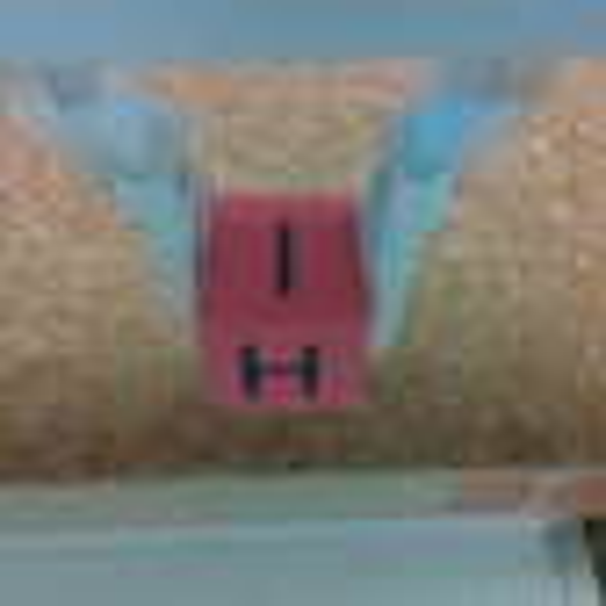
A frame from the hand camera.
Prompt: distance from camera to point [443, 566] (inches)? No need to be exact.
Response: Approximately 12 inches.

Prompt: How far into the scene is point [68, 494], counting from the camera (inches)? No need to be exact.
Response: Roughly 8 inches.

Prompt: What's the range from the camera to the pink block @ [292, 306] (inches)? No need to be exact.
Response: 6 inches.

